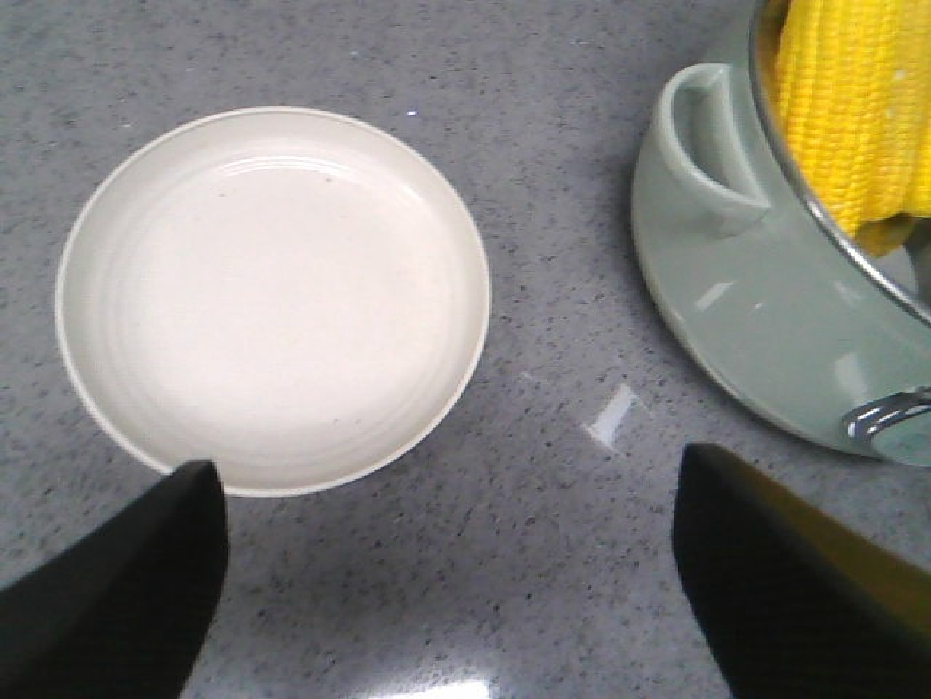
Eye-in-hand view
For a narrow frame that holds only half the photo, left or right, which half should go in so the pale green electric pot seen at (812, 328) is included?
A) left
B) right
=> B)
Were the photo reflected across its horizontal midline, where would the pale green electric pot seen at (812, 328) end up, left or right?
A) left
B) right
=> B)
